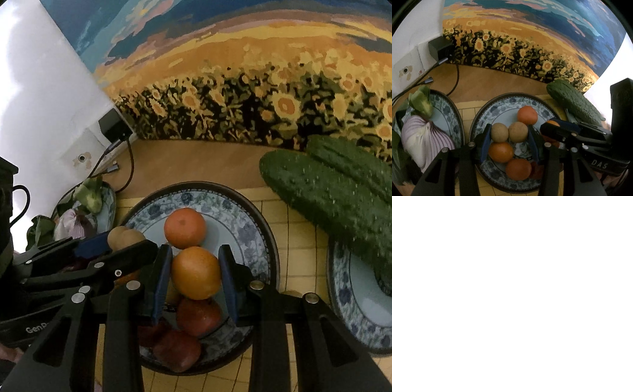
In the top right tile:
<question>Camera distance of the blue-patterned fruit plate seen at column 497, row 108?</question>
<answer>Somewhere near 154 mm.</answer>
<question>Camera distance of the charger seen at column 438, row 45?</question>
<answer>Somewhere near 119 mm.</answer>
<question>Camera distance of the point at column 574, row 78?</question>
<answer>Somewhere near 228 mm.</answer>
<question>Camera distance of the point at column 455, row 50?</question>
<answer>Somewhere near 177 mm.</answer>
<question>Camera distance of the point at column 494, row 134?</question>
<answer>Somewhere near 100 mm.</answer>
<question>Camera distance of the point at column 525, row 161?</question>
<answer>Somewhere near 97 mm.</answer>
